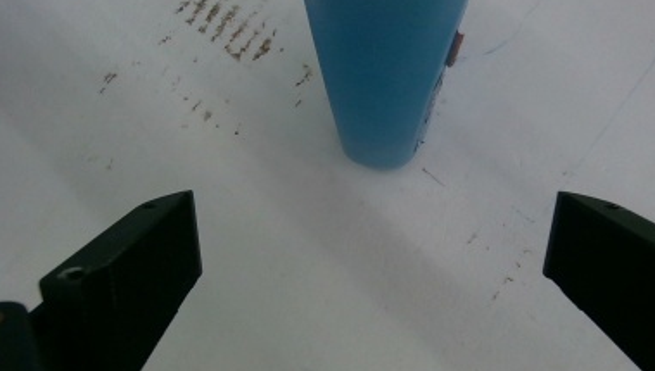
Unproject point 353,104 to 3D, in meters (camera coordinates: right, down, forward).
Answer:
(0.010, -0.030, 0.138)

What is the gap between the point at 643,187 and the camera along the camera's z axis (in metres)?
0.194

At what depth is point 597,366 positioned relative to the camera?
0.182 meters

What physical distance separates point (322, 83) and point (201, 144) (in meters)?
0.083

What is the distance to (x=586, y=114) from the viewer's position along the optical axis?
205 millimetres

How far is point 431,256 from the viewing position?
203mm

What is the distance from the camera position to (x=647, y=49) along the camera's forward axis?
20.7 centimetres

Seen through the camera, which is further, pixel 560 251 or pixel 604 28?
pixel 604 28

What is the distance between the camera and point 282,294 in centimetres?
21.0

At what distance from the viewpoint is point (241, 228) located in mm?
220

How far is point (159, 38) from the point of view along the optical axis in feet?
0.819

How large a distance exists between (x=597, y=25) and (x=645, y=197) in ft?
0.337

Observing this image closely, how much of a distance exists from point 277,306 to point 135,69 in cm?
17.8

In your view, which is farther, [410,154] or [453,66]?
[453,66]

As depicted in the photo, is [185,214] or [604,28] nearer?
[185,214]

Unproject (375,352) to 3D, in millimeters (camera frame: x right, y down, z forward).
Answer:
(26, 89, 198)

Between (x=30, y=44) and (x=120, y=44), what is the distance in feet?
0.220

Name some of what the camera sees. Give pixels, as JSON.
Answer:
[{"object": "blue bottle", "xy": [386, 62]}]
